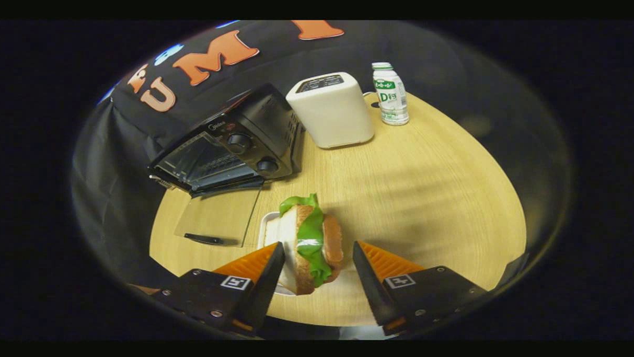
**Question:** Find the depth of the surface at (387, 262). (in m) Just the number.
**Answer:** 0.093

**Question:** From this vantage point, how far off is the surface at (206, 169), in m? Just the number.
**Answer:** 0.430

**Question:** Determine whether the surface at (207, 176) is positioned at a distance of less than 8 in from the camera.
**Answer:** no

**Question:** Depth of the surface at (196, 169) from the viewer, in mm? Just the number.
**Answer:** 423

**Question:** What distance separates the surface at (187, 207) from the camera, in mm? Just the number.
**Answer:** 423

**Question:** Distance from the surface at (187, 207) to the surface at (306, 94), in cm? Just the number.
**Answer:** 50.3

